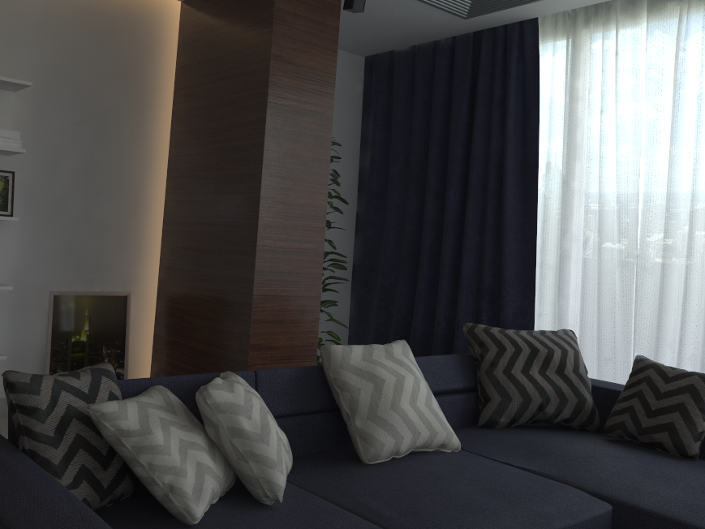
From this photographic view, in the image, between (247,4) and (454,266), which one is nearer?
(247,4)

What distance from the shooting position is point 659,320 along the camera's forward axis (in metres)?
3.82

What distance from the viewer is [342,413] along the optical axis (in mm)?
2643

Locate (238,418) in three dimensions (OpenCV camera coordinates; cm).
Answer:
(-33, 44, 212)

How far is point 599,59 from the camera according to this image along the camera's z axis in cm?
415

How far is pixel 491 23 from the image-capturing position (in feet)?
14.8

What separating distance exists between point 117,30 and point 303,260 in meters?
1.88

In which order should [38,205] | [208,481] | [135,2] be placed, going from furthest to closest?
[135,2] → [38,205] → [208,481]

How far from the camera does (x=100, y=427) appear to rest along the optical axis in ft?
6.25

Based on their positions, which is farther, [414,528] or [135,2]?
[135,2]

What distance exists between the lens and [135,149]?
4.41m

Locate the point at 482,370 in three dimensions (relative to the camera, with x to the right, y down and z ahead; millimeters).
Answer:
(588, 477, 3329)

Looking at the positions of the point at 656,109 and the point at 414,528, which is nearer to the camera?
the point at 414,528

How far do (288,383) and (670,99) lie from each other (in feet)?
8.70

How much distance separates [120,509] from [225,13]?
2904mm

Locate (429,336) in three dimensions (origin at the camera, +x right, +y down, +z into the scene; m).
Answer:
(0.53, 0.49, 5.00)

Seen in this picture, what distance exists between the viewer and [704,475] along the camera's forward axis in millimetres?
2700

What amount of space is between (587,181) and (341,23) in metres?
1.89

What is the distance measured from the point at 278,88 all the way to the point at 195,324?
1.42 metres

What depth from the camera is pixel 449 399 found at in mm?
3216

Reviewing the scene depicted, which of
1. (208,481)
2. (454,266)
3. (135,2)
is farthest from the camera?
(454,266)

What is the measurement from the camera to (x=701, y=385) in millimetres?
3025

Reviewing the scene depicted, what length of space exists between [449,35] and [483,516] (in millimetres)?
3494
